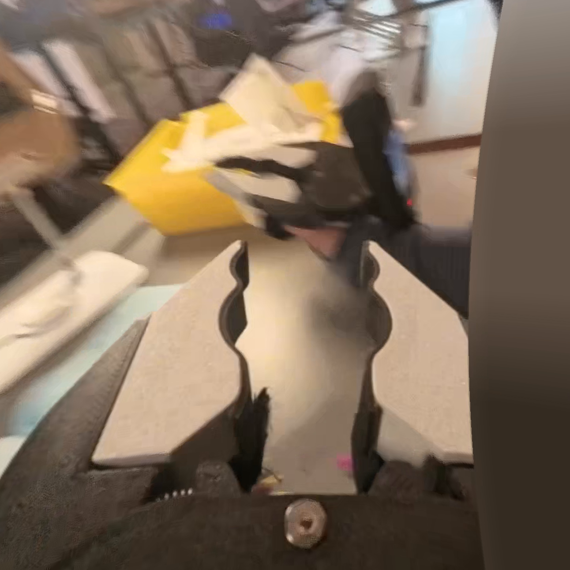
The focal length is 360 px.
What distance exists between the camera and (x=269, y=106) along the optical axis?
54.6cm

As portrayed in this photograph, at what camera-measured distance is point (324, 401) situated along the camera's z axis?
0.888 feet

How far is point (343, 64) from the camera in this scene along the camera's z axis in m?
1.02

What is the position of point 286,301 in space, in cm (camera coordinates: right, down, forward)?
(0.3, 1.6, 36.7)

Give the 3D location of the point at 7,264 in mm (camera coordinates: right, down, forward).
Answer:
(-1881, -147, 2571)

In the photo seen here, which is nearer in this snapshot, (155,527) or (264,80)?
(155,527)

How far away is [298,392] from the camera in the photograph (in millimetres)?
284

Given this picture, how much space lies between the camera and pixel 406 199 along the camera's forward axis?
0.27 meters

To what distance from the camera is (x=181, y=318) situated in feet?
0.32

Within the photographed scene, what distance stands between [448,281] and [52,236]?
0.50m

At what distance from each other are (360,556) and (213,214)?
0.50m

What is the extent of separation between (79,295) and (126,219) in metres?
0.21

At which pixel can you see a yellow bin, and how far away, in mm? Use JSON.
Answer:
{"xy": [170, 187], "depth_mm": 483}

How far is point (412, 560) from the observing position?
0.151 feet

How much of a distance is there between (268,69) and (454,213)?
13.52 inches

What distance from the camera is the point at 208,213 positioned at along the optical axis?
1.679 ft
